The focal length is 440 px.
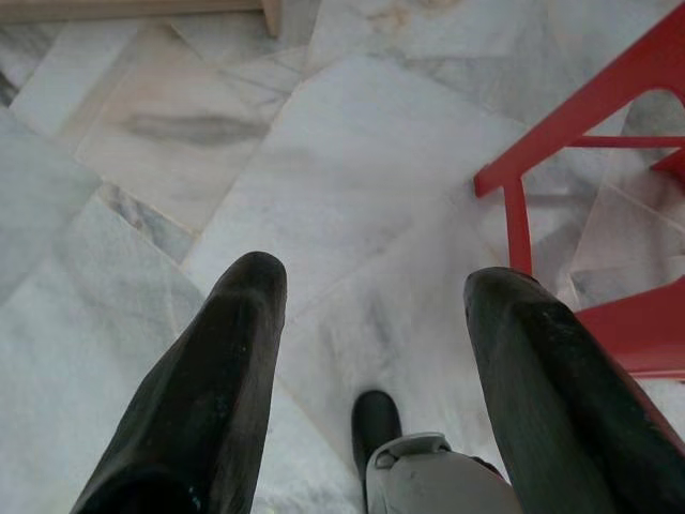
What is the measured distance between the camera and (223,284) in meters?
0.085

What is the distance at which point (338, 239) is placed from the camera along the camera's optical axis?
2.291 feet

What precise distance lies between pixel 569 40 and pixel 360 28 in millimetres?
382

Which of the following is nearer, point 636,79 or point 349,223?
point 636,79

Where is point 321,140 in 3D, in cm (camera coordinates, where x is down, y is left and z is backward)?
(-19.8, 3.7, -73.7)

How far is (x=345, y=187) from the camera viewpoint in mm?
717

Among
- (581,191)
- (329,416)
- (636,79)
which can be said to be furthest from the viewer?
(581,191)

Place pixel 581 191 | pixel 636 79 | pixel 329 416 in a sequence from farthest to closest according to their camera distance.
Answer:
pixel 581 191, pixel 329 416, pixel 636 79

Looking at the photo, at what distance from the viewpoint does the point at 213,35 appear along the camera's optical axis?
787mm

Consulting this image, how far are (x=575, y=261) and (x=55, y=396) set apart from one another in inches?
32.70

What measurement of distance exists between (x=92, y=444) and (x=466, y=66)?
2.825 feet

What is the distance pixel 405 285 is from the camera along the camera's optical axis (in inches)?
26.80

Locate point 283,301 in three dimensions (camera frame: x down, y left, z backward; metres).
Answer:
(0.010, 0.014, -0.102)

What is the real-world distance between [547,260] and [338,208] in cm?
34.3

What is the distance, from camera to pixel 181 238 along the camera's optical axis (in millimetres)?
703

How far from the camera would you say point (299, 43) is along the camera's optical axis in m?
0.778

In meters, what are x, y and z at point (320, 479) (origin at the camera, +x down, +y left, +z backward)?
(0.318, 0.033, -0.624)

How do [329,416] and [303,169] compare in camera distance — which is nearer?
[329,416]

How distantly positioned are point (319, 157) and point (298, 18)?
0.916 ft

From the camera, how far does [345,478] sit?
624 mm

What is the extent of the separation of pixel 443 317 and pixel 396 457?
0.946 ft

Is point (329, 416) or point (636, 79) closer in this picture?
point (636, 79)

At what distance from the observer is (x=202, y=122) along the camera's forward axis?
0.748m
